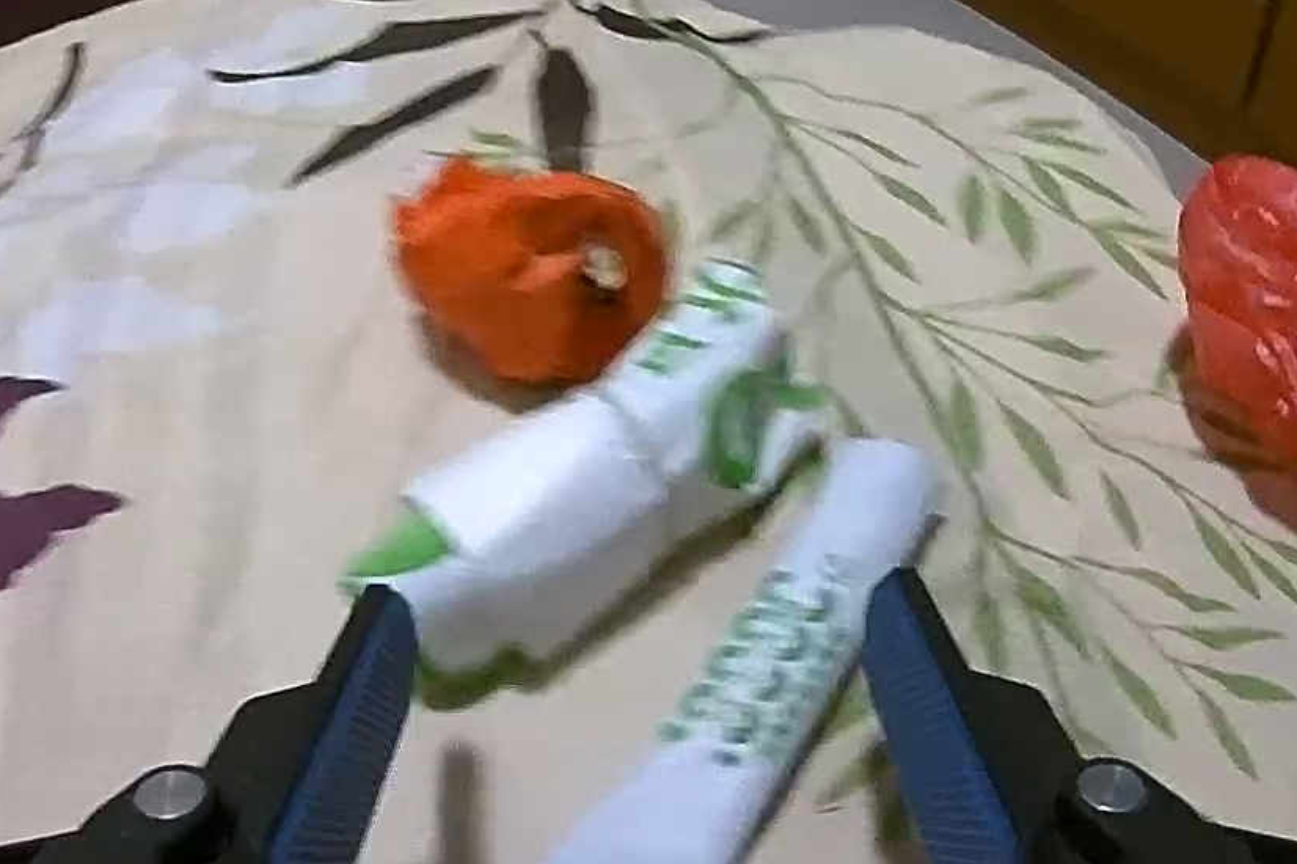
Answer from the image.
> Suppose the image were accidentally flipped horizontally. Would the white tube then show up to the left or right of the orange ball?
Left
> In a copy of this image mirrored top-to-bottom, is the white tube to the right or left of the orange ball?
Right
